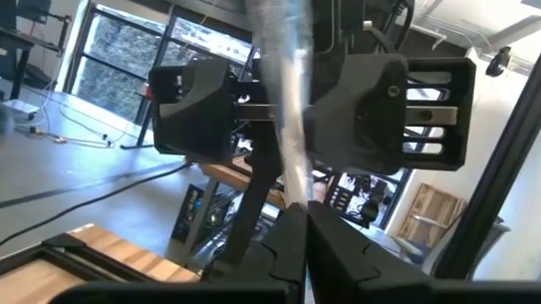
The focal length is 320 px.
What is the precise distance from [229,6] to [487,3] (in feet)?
11.00

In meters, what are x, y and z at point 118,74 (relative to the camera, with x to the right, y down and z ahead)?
(-2.382, -1.214, 5.103)

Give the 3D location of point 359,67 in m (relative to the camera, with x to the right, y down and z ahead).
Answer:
(0.043, -0.041, 0.155)

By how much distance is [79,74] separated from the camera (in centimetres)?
517.5

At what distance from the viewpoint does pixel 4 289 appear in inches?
22.02

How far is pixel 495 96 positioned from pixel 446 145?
4851 mm

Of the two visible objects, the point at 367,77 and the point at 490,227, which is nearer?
the point at 367,77

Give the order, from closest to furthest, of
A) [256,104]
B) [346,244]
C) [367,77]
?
[346,244], [367,77], [256,104]

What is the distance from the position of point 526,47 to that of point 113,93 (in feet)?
18.68

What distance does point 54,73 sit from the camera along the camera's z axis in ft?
15.89

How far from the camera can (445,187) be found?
4.30m

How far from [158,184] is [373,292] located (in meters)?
4.01

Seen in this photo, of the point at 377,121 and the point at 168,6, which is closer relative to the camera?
the point at 377,121

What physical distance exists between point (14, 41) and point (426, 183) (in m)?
5.27

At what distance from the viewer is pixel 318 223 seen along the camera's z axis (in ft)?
0.28

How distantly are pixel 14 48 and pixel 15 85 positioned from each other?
66.8 cm

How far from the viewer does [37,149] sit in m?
3.46

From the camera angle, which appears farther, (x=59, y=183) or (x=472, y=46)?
(x=472, y=46)

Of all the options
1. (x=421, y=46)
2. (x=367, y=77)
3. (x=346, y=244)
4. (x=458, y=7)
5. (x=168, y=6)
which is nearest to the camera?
(x=346, y=244)

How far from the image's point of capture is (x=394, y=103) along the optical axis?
0.15 metres

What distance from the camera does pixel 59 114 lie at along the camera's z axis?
476.4cm

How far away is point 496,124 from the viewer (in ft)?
13.33

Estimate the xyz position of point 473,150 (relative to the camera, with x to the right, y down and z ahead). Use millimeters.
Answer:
(2675, -25, 4152)
